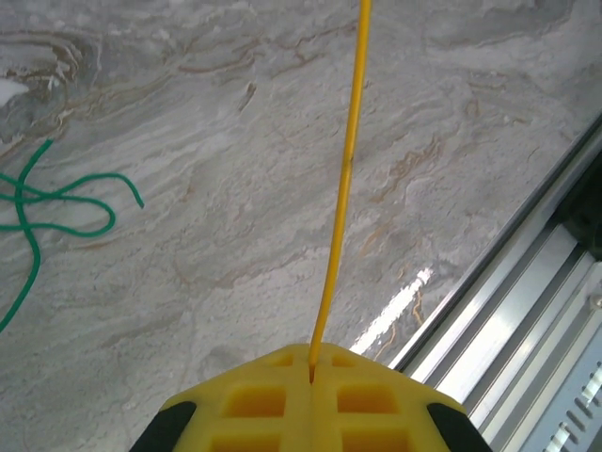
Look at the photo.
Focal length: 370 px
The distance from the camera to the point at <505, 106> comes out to 299 millimetres.
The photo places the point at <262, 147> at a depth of 251 millimetres.
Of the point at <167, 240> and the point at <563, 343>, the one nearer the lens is the point at <167, 240>.
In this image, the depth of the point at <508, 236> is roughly 276 millimetres.
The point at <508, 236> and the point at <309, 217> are 153 millimetres apart.
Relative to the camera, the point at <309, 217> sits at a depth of 248 millimetres.
